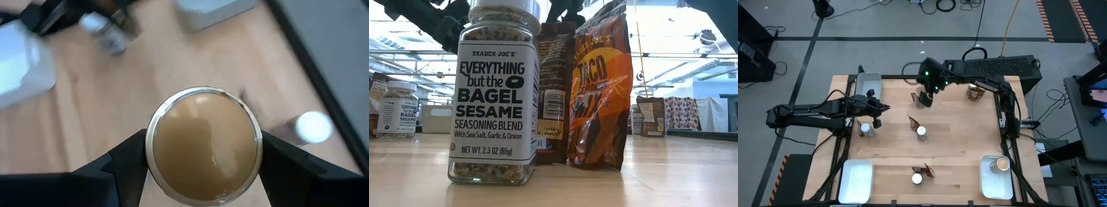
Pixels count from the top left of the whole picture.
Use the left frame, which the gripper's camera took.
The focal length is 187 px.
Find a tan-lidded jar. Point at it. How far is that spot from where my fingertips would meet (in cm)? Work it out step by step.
Where the fingertips would meet: at (203, 135), depth ~ 10.9 cm
Tan-lidded jar: at (201, 143), depth ~ 8.7 cm
Forward = object depth - fingertip depth = 8.7 - 10.9 = -2.2 cm
Right of the fingertips ~ -0.3 cm
Down from the fingertips ~ 0.0 cm
Total distance = sqrt(forward**2 + right**2 + down**2) = sqrt((-2.2)**2 + (-0.3)**2 + 0.0**2) = 2.2 cm
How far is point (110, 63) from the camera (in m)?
0.443
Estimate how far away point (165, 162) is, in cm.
8.5
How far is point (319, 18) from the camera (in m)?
0.409
